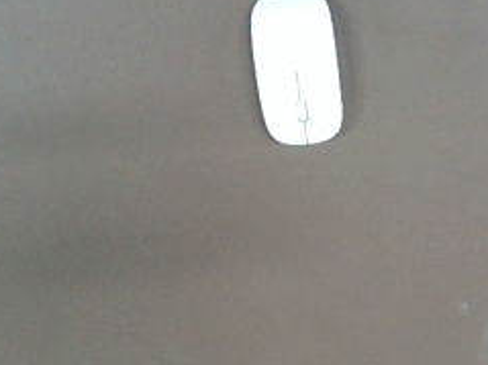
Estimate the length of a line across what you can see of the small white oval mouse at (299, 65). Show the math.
True span ≈ 5.8 cm
Opposite edges: (257, 71), (338, 61)
Span in the image = √((338 − 257)² + (71 − 61)²) = 82 px
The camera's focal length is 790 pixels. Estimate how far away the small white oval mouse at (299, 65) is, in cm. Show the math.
Distance = focal length × true span / span in the image = 790 × 5.8 / 82 = 55.9 cm
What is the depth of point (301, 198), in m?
0.590
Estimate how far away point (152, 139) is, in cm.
58.4
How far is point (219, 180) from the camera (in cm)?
58.9
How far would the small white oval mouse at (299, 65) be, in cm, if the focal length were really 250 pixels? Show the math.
Distance = focal length × true span / span in the image = 250 × 5.8 / 82 = 17.7 cm
